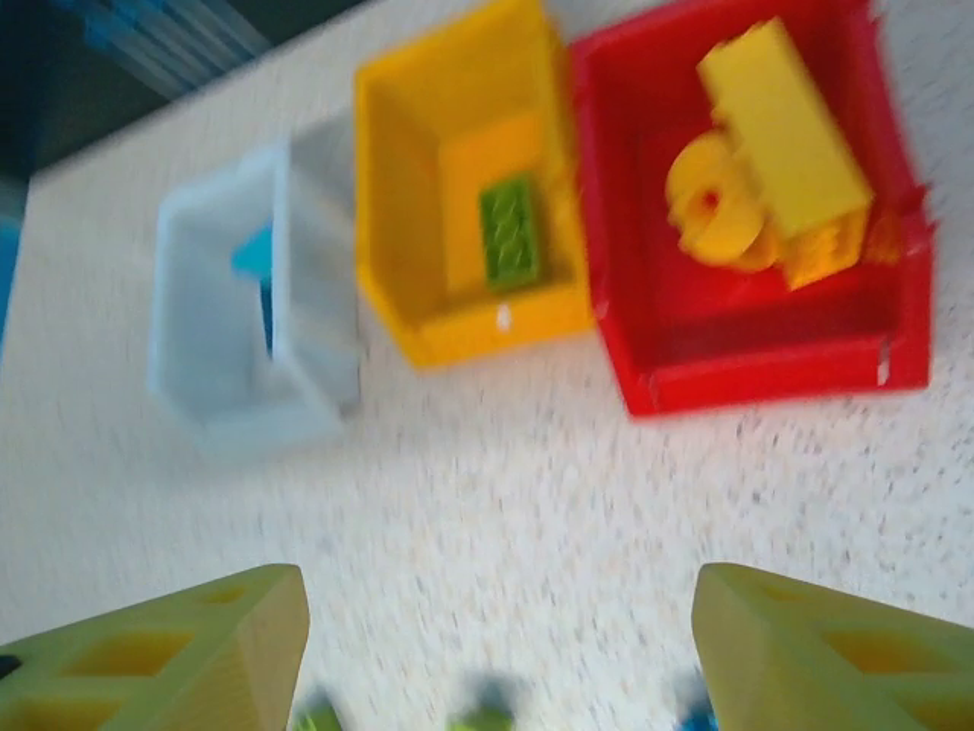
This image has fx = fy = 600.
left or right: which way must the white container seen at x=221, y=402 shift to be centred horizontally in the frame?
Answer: right
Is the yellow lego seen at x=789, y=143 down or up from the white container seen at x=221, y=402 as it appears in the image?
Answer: up
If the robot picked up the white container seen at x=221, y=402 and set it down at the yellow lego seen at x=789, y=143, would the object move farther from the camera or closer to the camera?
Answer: closer
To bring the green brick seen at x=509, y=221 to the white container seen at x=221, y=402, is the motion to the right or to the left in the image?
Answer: left
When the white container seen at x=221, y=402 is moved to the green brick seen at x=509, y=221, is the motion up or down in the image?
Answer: up
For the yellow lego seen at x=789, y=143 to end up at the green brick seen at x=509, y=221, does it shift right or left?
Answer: left
